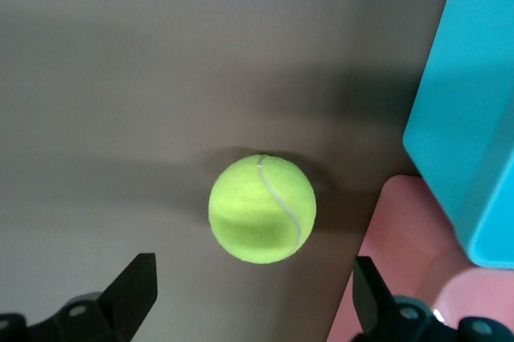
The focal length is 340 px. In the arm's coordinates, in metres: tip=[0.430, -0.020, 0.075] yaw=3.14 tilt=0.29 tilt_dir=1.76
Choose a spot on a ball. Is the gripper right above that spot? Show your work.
Ball: at (263, 199)
Spot straight below the gripper: (256, 230)
Gap right in the picture ~ 0.004 m
Gap up in the picture ~ 0.017 m
Picture right, in the arm's axes = (cos(yaw), sin(yaw)) = (cos(3.14), sin(3.14)) = (-1.000, 0.002)
Picture up, in the arm's axes = (-sin(yaw), cos(yaw)) = (-0.002, -1.000)
Move = gap right * picture right + gap up * picture up = 0.004 * (-1.000, 0.002) + 0.017 * (-0.002, -1.000) = (-0.004, -0.017) m
New position = tip + move = (0.430, -0.020) + (-0.004, -0.017) = (0.426, -0.037) m
Distance to move = sqrt((-0.004)**2 + (-0.017)**2) = 0.017 m
Lined up (within 0.02 m)? 0.017 < 0.02, so yes
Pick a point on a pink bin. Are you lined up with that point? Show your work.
Pink bin: at (419, 256)
Spot straight below the gripper: (256, 230)
Gap right in the picture ~ 0.084 m
Gap up in the picture ~ -0.006 m
Picture right, in the arm's axes = (cos(yaw), sin(yaw)) = (cos(3.14), sin(3.14)) = (-1.000, 0.002)
Picture up, in the arm's axes = (-sin(yaw), cos(yaw)) = (-0.002, -1.000)
Move = gap right * picture right + gap up * picture up = 0.084 * (-1.000, 0.002) + (-0.006) * (-0.002, -1.000) = (-0.084, 0.006) m
New position = tip + move = (0.430, -0.020) + (-0.084, 0.006) = (0.346, -0.014) m
Distance to move = sqrt((-0.084)**2 + 0.006**2) = 0.084 m
Lined up (within 0.02 m)? 0.084 >= 0.02, so no
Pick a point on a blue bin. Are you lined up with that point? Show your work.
Blue bin: at (478, 139)
Spot straight below the gripper: (256, 230)
Gap right in the picture ~ 0.097 m
Gap up in the picture ~ 0.063 m
Picture right, in the arm's axes = (cos(yaw), sin(yaw)) = (cos(3.14), sin(3.14)) = (-1.000, 0.002)
Picture up, in the arm's axes = (-sin(yaw), cos(yaw)) = (-0.002, -1.000)
Move = gap right * picture right + gap up * picture up = 0.097 * (-1.000, 0.002) + 0.063 * (-0.002, -1.000) = (-0.097, -0.063) m
New position = tip + move = (0.430, -0.020) + (-0.097, -0.063) = (0.333, -0.083) m
Distance to move = sqrt((-0.097)**2 + (-0.063)**2) = 0.116 m
Lined up (within 0.02 m)? 0.116 >= 0.02, so no
